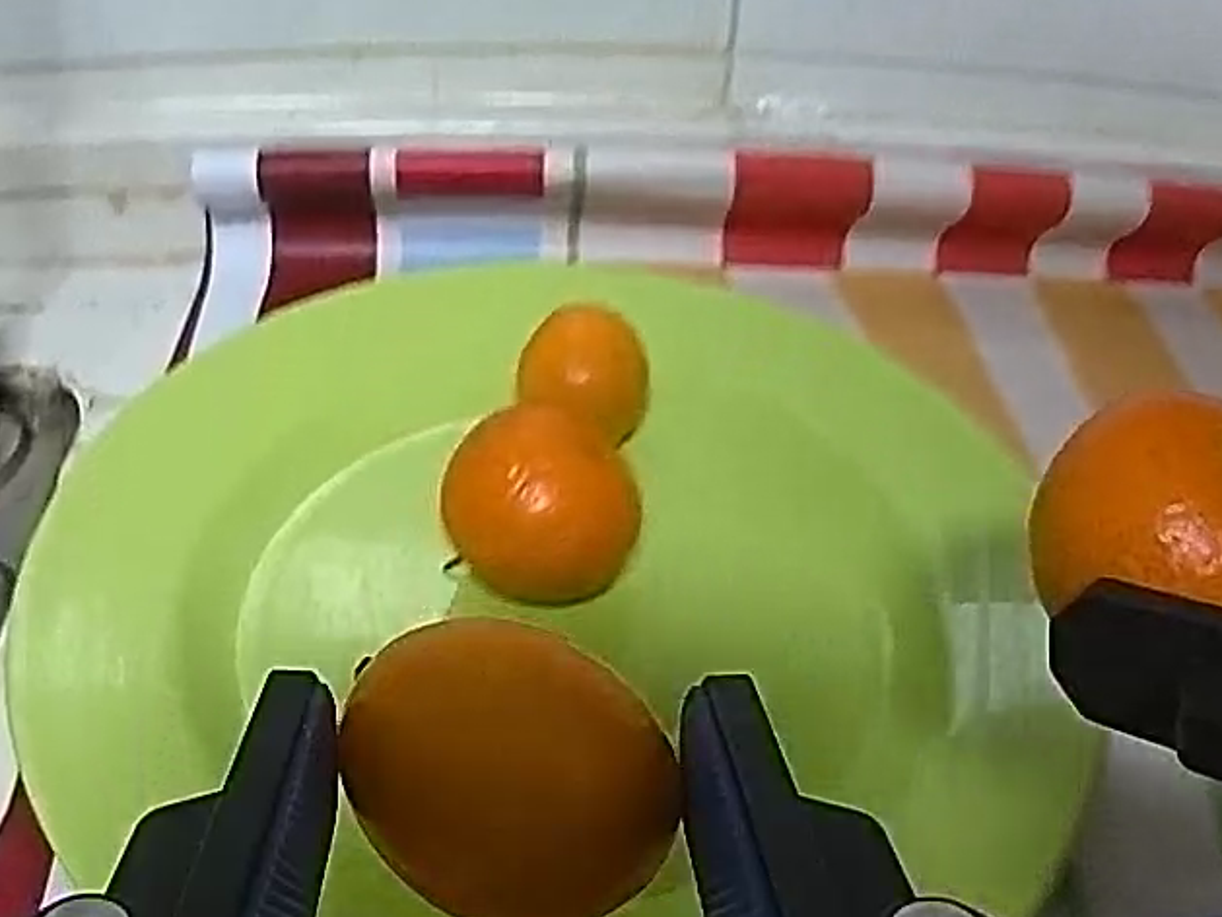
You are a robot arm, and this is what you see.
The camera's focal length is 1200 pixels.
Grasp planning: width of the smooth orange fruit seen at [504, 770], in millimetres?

35 millimetres

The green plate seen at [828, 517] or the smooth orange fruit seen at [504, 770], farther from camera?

the green plate

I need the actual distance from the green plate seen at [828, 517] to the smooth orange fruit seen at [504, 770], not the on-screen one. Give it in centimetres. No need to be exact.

17 centimetres

